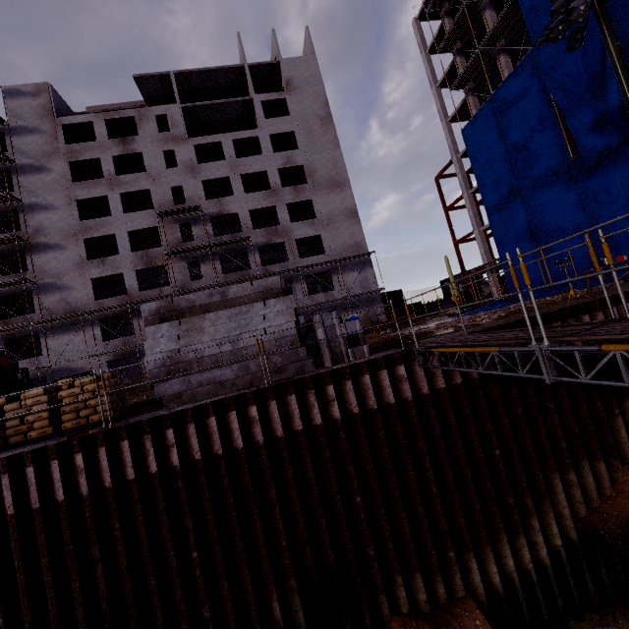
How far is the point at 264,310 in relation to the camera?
28.9 ft

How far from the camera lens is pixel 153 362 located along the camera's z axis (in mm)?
8242

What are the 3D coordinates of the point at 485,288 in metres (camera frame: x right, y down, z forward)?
(22.86, -3.49, 42.16)

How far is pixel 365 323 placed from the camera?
3309 centimetres

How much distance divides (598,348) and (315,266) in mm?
29768

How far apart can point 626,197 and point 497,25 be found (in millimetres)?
16225

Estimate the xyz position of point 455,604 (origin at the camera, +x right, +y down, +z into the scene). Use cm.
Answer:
(349, 719, 779)

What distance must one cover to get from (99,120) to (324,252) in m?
26.5

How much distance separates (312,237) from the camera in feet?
116

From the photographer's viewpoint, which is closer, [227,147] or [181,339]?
[181,339]

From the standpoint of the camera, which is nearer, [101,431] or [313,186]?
[101,431]

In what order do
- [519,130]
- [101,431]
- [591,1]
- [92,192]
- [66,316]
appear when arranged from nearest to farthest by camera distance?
[101,431], [591,1], [519,130], [66,316], [92,192]

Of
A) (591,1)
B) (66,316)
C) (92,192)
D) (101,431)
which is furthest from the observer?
(92,192)

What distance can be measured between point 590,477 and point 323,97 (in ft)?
131

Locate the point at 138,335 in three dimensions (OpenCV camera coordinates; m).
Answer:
(-16.80, 2.01, 29.95)

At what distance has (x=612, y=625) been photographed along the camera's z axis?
9492 millimetres

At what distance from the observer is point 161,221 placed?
31500 mm

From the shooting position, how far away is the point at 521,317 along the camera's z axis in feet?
32.2

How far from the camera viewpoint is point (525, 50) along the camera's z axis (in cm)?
2555

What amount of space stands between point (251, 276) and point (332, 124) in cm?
2012

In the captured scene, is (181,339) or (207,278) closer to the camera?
(181,339)

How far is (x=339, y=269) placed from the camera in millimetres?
33406

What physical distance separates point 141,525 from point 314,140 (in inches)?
1451
